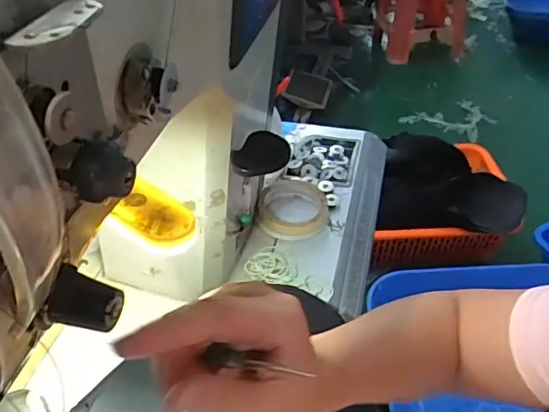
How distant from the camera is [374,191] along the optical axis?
0.750m

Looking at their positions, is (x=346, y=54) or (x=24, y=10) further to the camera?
(x=346, y=54)

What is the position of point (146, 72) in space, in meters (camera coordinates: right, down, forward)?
(-0.057, -0.059, 0.234)

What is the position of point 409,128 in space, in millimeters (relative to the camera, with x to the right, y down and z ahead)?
(558, -322, 2179)

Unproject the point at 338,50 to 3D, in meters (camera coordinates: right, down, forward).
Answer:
(0.323, -0.792, 2.677)

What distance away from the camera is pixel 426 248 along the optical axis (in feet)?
5.081

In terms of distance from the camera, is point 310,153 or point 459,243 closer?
point 310,153

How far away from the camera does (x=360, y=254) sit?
2.164 feet

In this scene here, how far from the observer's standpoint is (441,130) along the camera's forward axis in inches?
83.41

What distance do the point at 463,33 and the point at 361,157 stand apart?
84.91 inches

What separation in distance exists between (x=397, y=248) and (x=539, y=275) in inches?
14.84

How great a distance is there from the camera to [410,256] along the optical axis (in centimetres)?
156.8

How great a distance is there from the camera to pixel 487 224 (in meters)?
1.452

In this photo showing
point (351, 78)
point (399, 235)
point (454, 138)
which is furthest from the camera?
point (351, 78)

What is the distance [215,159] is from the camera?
44.8 cm

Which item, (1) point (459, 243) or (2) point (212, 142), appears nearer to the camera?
(2) point (212, 142)

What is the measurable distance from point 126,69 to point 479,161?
1.674m

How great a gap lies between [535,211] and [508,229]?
56.6 centimetres

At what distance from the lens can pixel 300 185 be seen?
71.5 cm

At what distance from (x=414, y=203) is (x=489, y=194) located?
213mm

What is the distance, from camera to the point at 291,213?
70.8 centimetres

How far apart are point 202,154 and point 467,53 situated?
241.5 centimetres

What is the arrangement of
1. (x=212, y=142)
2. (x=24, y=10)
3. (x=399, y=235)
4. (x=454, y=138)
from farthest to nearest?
(x=454, y=138)
(x=399, y=235)
(x=212, y=142)
(x=24, y=10)
